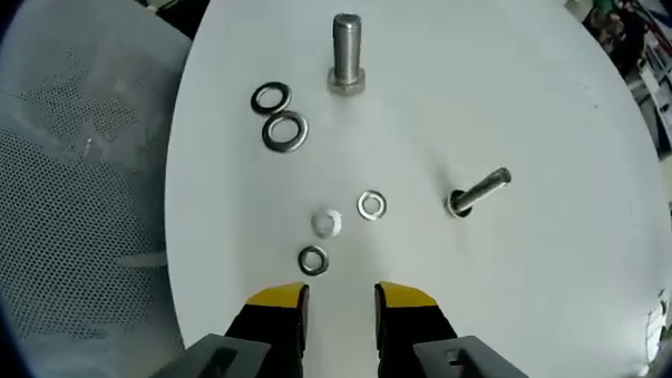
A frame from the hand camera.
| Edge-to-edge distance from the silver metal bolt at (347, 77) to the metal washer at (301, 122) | 31 millimetres |
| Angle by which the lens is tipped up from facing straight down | 18 deg |
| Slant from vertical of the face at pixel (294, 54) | 90 deg |
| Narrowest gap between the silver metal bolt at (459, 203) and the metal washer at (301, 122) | 109 millimetres |
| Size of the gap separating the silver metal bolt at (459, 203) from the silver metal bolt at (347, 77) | 102 millimetres |
